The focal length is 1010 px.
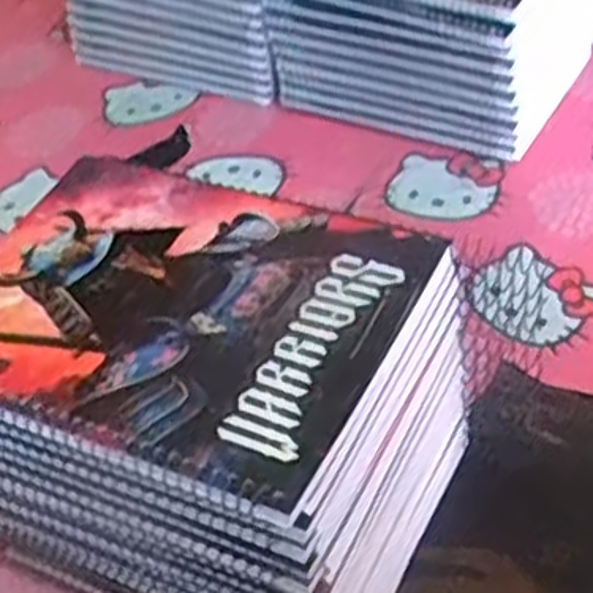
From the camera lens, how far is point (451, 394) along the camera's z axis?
500 millimetres

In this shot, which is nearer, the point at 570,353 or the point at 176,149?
the point at 570,353

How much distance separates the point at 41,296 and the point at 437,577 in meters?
0.24

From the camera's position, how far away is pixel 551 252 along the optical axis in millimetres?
662

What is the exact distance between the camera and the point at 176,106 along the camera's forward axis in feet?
2.81

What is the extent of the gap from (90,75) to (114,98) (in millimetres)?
49

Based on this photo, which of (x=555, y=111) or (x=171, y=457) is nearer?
(x=171, y=457)

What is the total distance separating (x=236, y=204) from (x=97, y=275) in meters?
0.07

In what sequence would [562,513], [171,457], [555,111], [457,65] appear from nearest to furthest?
[171,457] < [562,513] < [457,65] < [555,111]

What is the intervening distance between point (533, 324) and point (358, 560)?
244mm

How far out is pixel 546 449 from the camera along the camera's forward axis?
0.55 m

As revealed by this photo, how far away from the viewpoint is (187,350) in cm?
41.1

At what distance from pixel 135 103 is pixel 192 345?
487mm

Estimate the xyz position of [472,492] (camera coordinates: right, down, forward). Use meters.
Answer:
(0.094, 0.105, 0.533)

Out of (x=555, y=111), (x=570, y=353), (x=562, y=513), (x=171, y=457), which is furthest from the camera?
(x=555, y=111)

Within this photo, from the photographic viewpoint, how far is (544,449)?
550mm

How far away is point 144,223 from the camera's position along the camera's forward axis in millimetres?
473

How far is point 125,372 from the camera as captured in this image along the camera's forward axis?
1.333 feet

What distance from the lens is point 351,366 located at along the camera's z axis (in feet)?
1.29

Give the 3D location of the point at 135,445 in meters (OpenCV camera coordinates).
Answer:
(-0.060, 0.056, 0.377)

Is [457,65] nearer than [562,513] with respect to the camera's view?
No

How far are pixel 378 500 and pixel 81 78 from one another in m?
0.57

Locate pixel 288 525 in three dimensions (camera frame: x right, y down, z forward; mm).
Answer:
(-3, 81, 354)
